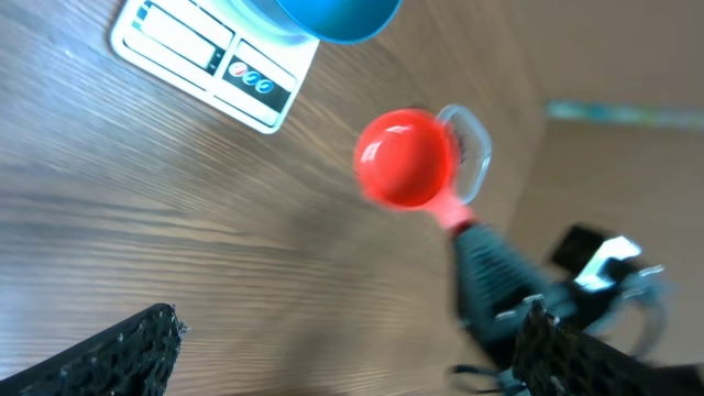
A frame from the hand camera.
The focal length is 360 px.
right of the claw: the blue bowl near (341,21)? (Y/N) Answer: N
Which way should I jog the tool to line it up with the white scale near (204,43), left or right? Answer: left
Vertical offset of the white scale w.r.t. gripper axis, tool frame. [cm] Answer: up 5.9
